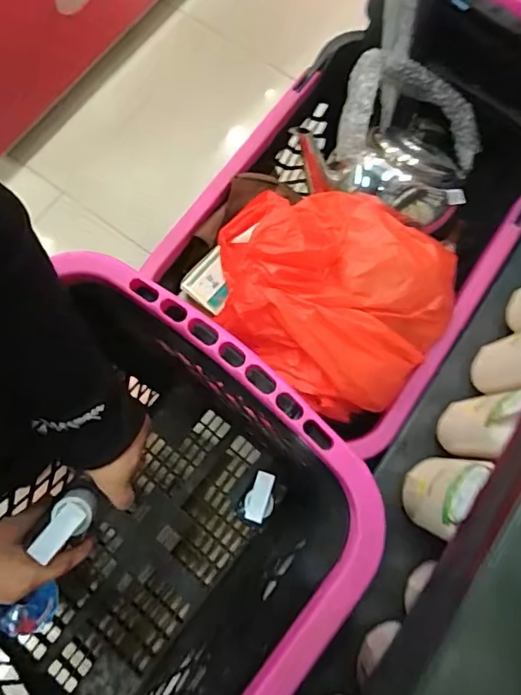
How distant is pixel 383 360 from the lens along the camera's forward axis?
0.576 m

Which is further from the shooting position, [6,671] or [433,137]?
[6,671]

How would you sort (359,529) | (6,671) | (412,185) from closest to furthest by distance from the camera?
(359,529), (412,185), (6,671)

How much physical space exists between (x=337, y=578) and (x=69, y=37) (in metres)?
1.179

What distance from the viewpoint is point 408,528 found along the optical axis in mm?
586

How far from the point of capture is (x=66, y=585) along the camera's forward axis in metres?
0.846

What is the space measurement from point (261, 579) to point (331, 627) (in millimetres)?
492

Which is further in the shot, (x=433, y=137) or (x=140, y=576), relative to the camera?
(x=140, y=576)

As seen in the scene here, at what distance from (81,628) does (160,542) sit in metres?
0.160

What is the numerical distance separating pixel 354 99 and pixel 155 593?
0.784 m

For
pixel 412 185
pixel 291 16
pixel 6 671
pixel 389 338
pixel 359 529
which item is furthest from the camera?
pixel 291 16

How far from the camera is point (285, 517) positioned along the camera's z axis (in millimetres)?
885

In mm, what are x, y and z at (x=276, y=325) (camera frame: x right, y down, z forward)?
(21, -28, 587)

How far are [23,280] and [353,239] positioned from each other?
14.58 inches

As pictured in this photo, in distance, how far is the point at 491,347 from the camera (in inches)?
22.13

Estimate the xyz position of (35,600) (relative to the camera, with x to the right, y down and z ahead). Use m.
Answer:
(-0.334, 0.376, 0.802)

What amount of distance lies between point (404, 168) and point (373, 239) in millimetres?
120

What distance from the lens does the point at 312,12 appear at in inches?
49.29

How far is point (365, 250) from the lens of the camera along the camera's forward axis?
0.594 meters

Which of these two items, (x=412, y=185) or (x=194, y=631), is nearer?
(x=412, y=185)

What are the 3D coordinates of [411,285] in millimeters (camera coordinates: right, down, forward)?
(178, -74, 574)

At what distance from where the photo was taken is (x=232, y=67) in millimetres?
1334

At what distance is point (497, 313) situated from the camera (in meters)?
0.618
